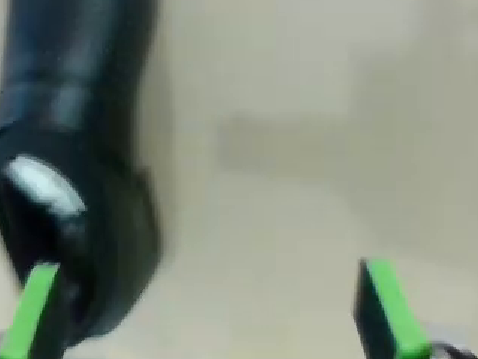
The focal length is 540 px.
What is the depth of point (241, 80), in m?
0.30
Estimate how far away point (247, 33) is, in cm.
28.9
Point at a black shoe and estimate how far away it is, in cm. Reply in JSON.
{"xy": [70, 195], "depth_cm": 23.5}
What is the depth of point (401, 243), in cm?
29.4
